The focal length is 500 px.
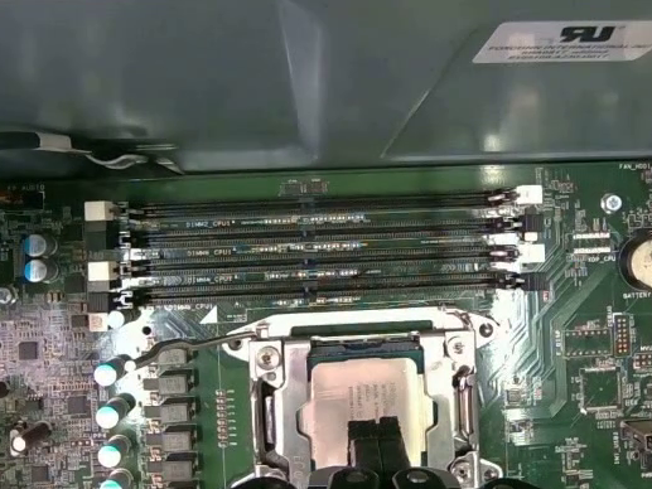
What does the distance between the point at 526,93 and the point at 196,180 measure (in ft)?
0.40

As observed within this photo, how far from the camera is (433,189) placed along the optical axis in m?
0.19

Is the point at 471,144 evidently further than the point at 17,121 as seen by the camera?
Yes

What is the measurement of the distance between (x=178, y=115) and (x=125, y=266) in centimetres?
7.5

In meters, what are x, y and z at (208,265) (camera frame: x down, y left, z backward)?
(0.008, 0.043, -0.185)

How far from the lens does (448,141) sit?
5.97 inches

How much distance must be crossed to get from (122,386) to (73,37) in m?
0.14

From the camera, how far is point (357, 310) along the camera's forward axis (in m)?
0.19

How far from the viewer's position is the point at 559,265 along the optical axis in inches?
7.46

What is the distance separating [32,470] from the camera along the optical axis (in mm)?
184

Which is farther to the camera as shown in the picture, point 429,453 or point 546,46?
point 429,453

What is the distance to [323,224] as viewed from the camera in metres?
0.19

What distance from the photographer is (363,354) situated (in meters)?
0.18

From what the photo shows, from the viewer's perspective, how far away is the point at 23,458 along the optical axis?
0.18 meters

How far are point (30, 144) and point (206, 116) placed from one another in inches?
2.04

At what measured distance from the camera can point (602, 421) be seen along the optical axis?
0.622 ft

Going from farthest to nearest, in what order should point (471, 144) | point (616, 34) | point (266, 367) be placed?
1. point (266, 367)
2. point (471, 144)
3. point (616, 34)

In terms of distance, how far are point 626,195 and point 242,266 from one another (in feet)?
0.49

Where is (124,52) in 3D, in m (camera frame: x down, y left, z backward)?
(-0.032, 0.033, -0.083)

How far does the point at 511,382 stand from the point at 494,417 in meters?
0.01

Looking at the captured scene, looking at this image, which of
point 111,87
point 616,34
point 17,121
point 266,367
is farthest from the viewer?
point 266,367

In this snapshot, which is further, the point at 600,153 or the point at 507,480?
the point at 600,153

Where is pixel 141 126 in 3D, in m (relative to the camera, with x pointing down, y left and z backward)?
(-0.031, 0.048, -0.133)
